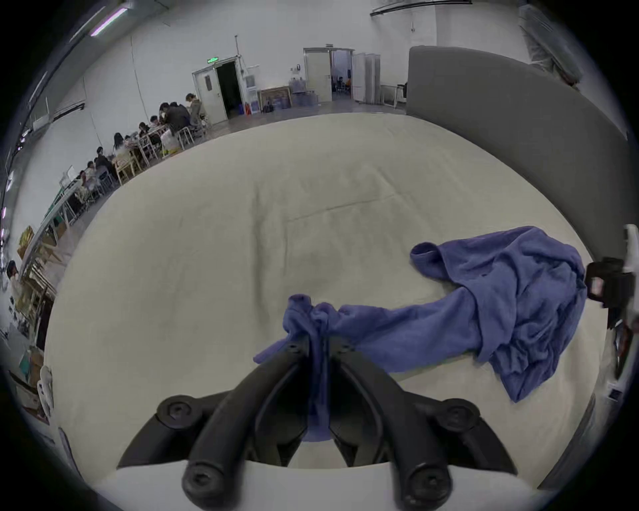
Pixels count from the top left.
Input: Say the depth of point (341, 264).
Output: 223 mm
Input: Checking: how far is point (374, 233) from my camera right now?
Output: 252 mm
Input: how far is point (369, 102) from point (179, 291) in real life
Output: 7075 mm
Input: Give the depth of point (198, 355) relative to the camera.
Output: 159 mm
